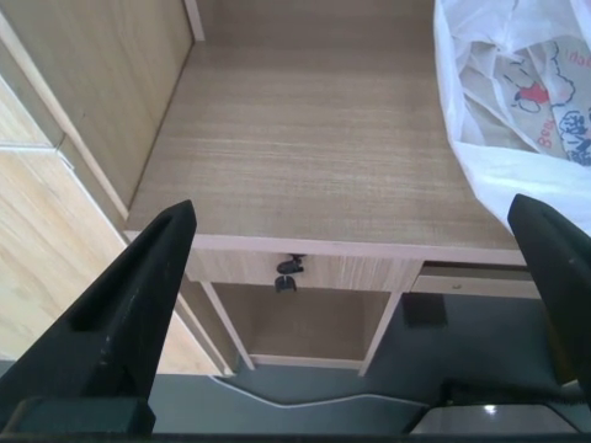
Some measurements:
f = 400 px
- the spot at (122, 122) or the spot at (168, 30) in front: the spot at (122, 122)
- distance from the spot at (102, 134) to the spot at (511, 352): 1026 mm
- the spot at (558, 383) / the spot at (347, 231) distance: 883 mm
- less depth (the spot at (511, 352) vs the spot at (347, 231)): the spot at (347, 231)
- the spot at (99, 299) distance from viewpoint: 91 mm
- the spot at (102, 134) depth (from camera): 359 mm
